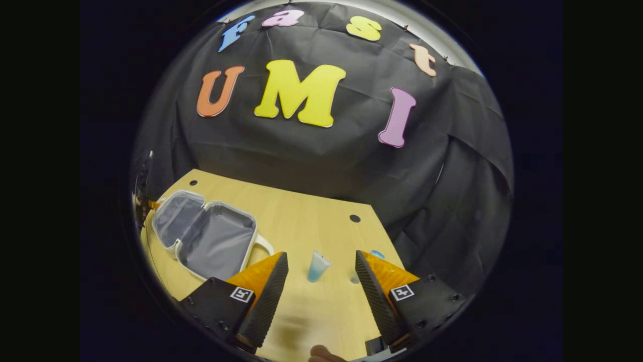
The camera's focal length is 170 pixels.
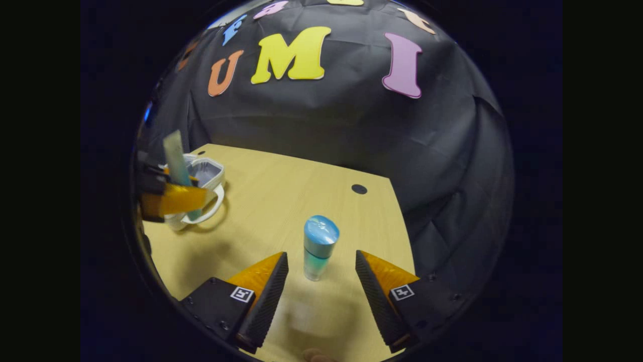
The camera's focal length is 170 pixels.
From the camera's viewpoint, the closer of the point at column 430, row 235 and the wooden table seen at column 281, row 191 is the wooden table seen at column 281, row 191.
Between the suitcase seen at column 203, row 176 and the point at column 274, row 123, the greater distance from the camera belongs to the point at column 274, row 123.
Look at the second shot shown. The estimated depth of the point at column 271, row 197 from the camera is 46 cm.
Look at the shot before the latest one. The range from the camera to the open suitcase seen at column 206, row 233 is 39 cm.
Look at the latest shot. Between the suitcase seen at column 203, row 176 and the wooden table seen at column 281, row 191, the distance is 27 cm.
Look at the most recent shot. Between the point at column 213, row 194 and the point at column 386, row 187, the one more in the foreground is the point at column 213, row 194.
